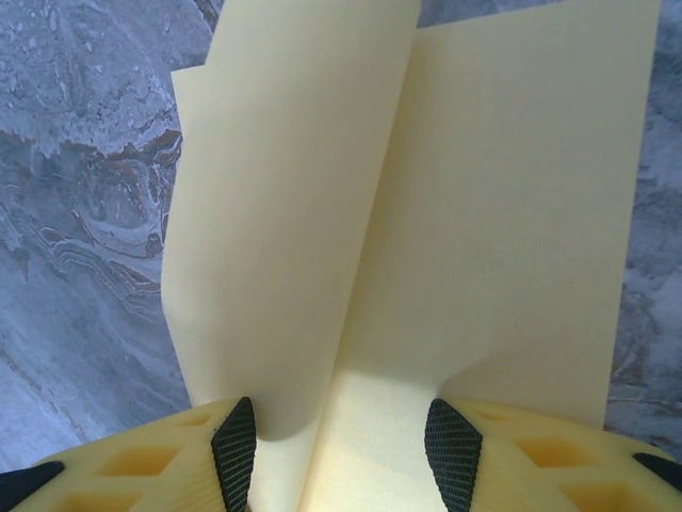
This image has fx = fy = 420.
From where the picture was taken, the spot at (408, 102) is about 7.6 cm away.
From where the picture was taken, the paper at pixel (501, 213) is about 7.3 cm away.
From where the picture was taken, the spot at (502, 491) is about 6.1 cm away.
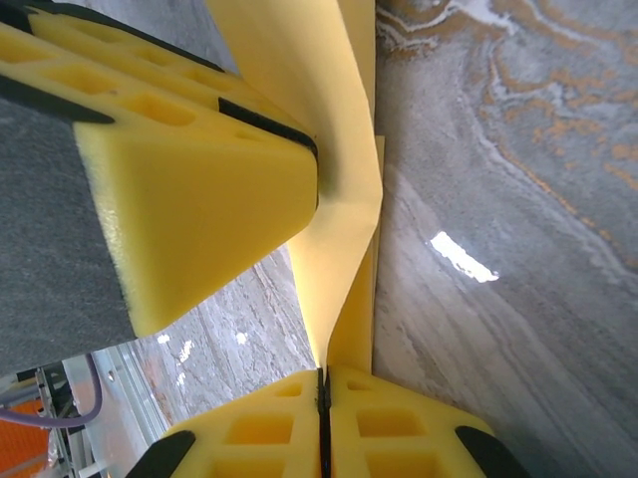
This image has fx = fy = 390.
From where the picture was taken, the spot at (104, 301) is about 5.9 cm away.
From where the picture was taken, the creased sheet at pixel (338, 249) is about 8.3 cm away.
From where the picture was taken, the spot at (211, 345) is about 15.8 cm away.
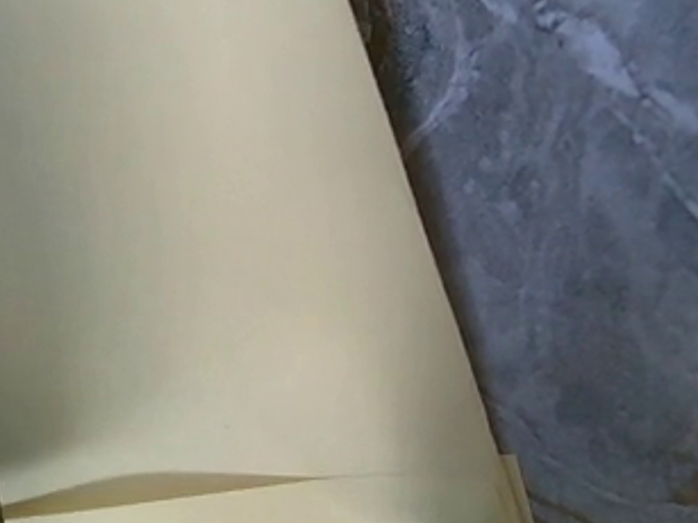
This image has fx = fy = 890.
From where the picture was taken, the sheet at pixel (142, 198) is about 11.6 cm away.
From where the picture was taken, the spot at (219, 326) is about 11.1 cm away.
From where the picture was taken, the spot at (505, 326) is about 8.6 cm away.
